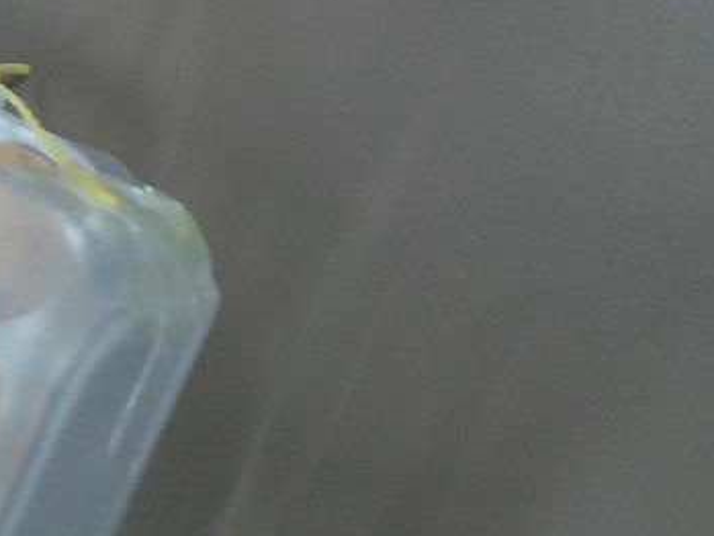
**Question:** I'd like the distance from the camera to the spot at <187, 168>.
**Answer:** 258 millimeters.

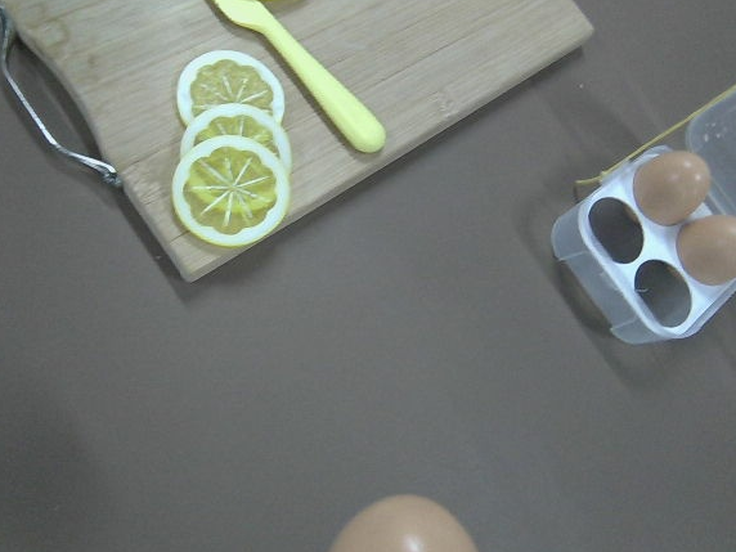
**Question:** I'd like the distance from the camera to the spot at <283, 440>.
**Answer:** 306 millimeters.

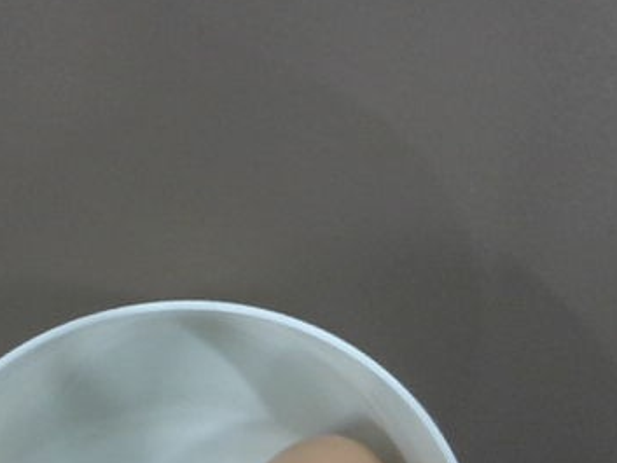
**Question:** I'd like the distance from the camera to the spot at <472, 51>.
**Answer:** 203 millimeters.

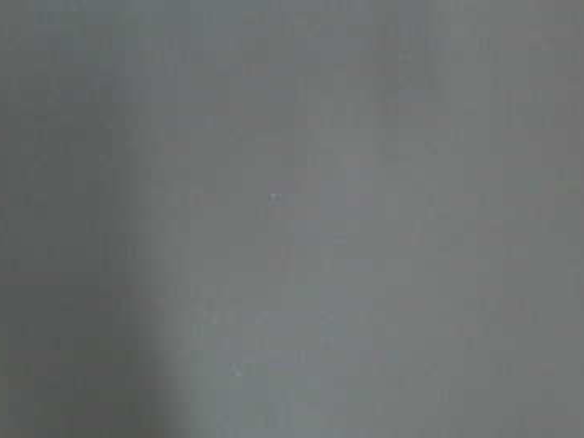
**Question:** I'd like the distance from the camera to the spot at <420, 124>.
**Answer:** 423 millimeters.

